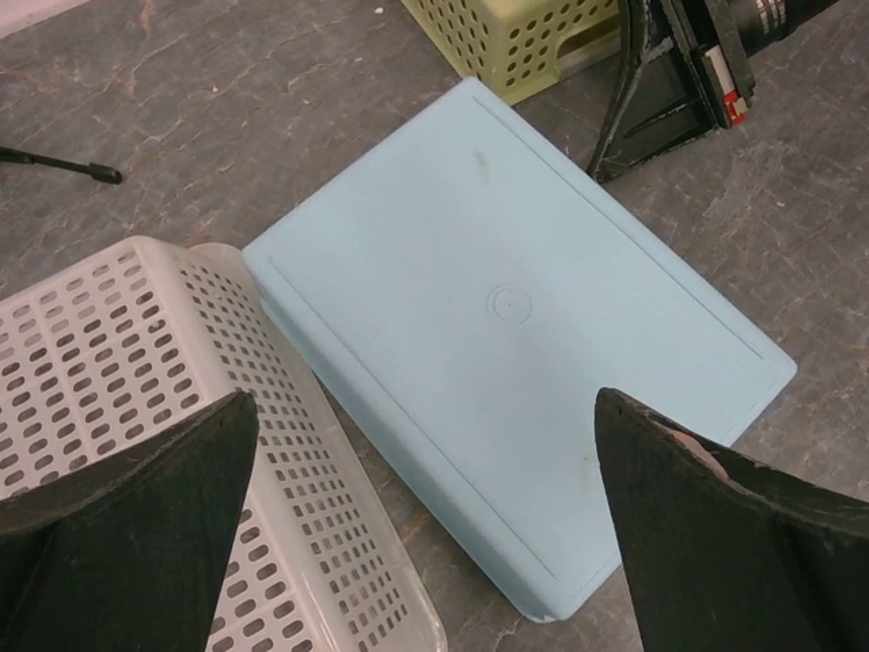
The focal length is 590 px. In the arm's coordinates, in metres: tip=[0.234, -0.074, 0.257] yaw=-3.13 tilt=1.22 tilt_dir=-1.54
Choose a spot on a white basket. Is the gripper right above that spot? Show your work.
White basket: pixel (75, 367)
Where the gripper would land: (444, 468)
Error right in the picture ≈ -0.195 m
Error up in the picture ≈ 0.053 m
Picture right, in the arm's axes = (cos(yaw), sin(yaw)) = (cos(-3.13), sin(-3.13)) = (-1.000, -0.012)
Picture up, in the arm's axes = (-sin(yaw), cos(yaw)) = (0.012, -1.000)
Move = error right * picture right + error up * picture up = -0.195 * (-1.000, -0.012) + 0.053 * (0.012, -1.000) = (0.196, -0.051) m
Target = tip + move = (0.234, -0.074) + (0.196, -0.051) = (0.430, -0.125) m
Length of the move = sqrt(0.196^2 + (-0.051)^2) = 0.203 m
Lined up (within 0.02 m)? 0.203 >= 0.02, so no
